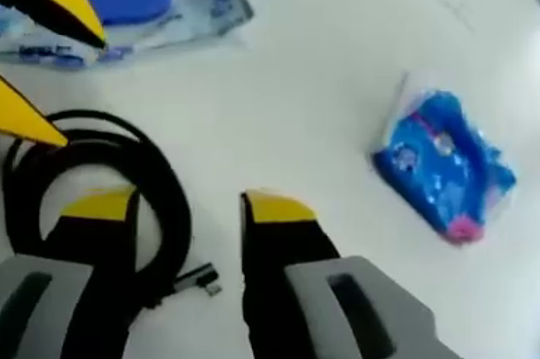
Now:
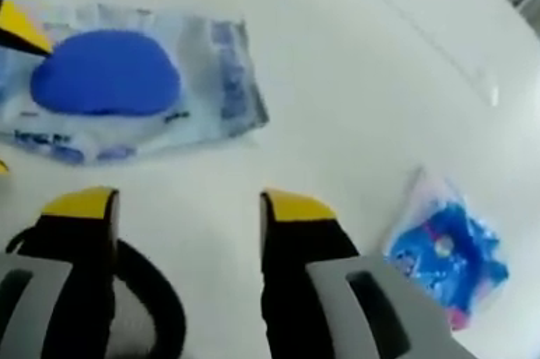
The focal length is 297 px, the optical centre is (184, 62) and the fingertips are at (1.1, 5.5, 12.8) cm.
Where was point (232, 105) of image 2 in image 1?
[220, 5]
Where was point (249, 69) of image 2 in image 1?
out of view
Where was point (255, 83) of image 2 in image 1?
out of view
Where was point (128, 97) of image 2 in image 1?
[123, 8]
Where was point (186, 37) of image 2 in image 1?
out of view
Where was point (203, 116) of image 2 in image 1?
[194, 17]
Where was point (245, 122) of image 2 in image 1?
[232, 18]
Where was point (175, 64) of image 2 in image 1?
out of view
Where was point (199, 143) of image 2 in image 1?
[191, 40]
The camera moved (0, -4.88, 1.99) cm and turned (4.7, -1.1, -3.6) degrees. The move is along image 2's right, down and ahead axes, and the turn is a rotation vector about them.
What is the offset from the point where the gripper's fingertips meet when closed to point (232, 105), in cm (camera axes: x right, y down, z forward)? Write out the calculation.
Match in image 1: (220, 5)
Lens distortion: small
With the camera's turn undone = (220, 5) rotated by (-4.7, 1.1, 3.6) degrees = (228, 32)
Shift in y = 32 - 105 = -73 px
Pixels from centre = 32 - 62 = -30 px
Depth = (focal length · move down - pixels from centre · move ahead) / shift = (297 · (-4.88) - (-30) · 1.99) / (-73) = (-1449.36 - (-59.7)) / (-73) = -1389.66 / (-73) = 19.0 cm
Right of the camera = (x - centre x) · depth / focal length = (232 - 184) · 19.0 / 297 = 3.1 cm
Down from the camera = (y - centre y) · depth / focal length = (105 - 62) · 19.0 / 297 = 2.8 cm
Offset = (right, down, depth) - fingertips = (3.1, 2.8, 19.0) - (1.1, 5.5, 12.8) = (2.0, -2.7, 6.2) cm
Would closing now pinch that exact spot? no
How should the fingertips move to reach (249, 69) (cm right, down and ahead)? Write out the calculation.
Match in image 1: out of view, so can't triangulate
Depth ≈ 20.3 cm
Right of the camera = (x - centre x) · depth / focal length = (249 - 184) · 20.3 / 297 = 4.4 cm
Down from the camera = (y - centre y) · depth / focal length = (69 - 62) · 20.3 / 297 = 0.5 cm
Offset = (right, down, depth) - fingertips = (4.4, 0.5, 20.3) - (1.1, 5.5, 12.8) = (3.3, -5.0, 7.5) cm
Would closing now pinch that exact spot? no
